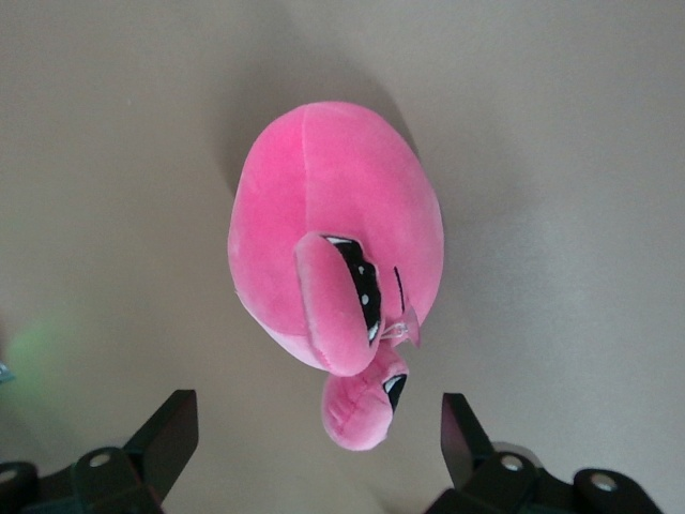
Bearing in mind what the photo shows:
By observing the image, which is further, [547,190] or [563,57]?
[547,190]

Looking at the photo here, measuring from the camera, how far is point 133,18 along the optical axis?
298 mm

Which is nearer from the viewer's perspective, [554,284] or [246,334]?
[554,284]

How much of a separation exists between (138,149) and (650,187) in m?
0.394

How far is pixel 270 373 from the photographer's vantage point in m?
0.444

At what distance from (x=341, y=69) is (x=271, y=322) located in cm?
18.1

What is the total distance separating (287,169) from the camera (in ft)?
0.715

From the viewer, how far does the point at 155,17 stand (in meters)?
0.296

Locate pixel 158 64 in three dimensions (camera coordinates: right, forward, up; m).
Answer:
(-0.141, 0.311, 0.149)

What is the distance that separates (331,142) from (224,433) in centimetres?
42.5

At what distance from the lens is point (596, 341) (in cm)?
35.2

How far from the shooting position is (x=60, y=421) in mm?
564

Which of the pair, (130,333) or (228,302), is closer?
(228,302)

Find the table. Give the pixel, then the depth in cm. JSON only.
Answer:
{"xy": [557, 129], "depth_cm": 28.0}

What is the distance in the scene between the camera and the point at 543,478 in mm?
103

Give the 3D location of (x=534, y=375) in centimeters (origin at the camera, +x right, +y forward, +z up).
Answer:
(17.5, 38.2, -10.5)

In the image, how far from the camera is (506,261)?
1.093ft

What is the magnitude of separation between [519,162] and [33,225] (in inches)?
17.77
